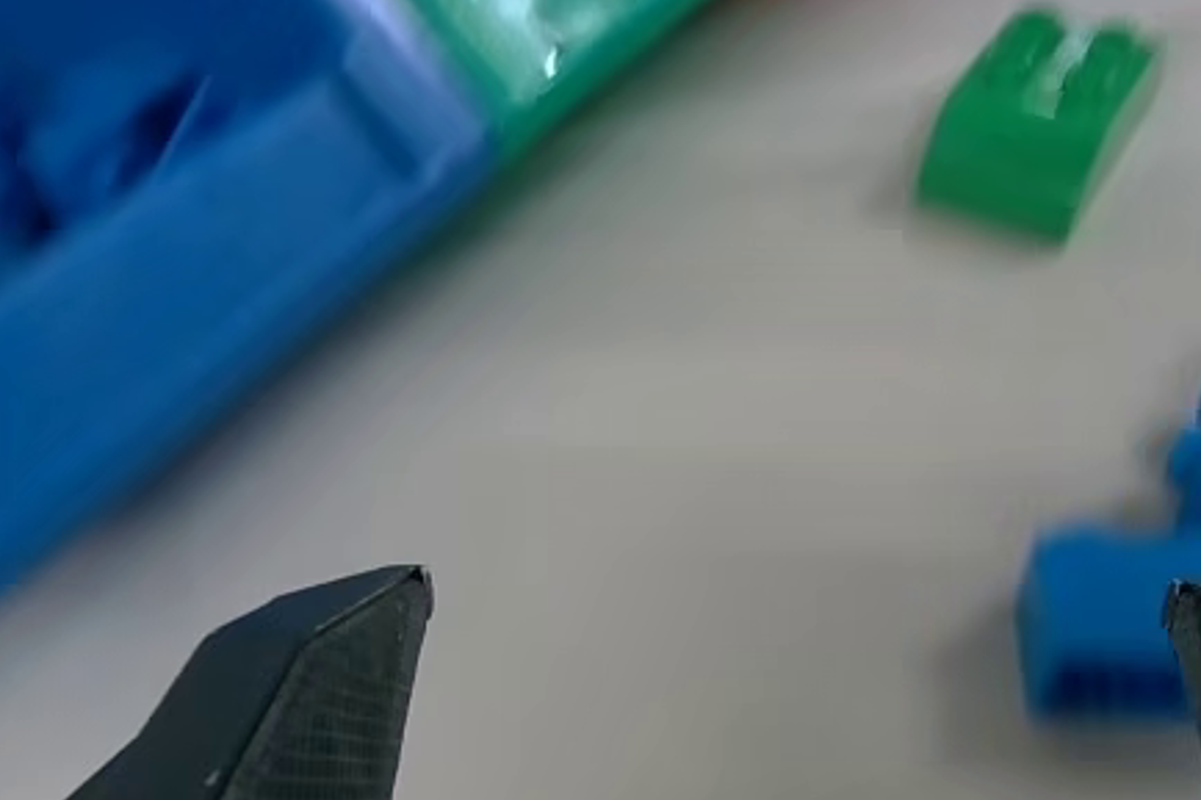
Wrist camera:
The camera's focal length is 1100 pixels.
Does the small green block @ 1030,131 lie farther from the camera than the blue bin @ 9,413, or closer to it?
farther
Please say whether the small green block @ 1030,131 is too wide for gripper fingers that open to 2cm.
Yes
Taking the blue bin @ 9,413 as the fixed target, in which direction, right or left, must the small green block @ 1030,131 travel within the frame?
left
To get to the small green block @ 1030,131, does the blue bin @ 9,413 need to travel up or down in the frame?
up
